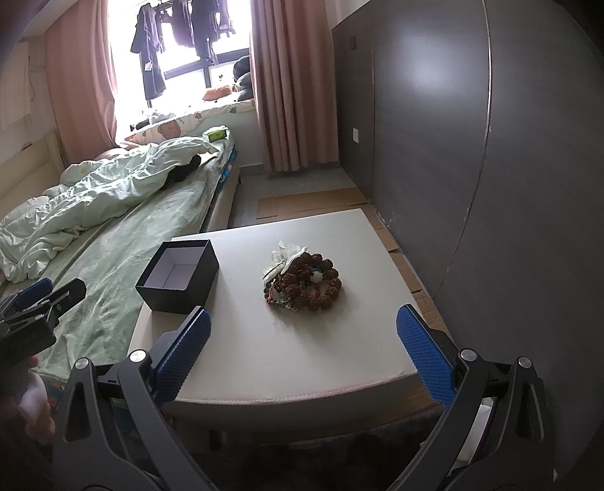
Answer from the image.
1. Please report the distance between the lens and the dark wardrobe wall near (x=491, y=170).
42.5 cm
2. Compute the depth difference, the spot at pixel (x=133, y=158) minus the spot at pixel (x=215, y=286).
66.1 cm
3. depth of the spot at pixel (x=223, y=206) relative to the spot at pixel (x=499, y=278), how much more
66.1 cm
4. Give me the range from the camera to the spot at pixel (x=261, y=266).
40.2 cm
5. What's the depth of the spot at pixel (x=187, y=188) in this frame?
75.8 cm
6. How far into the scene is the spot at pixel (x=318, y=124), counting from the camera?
161.1 cm
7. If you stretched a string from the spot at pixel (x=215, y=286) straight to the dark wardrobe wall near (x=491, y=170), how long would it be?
68.0 cm
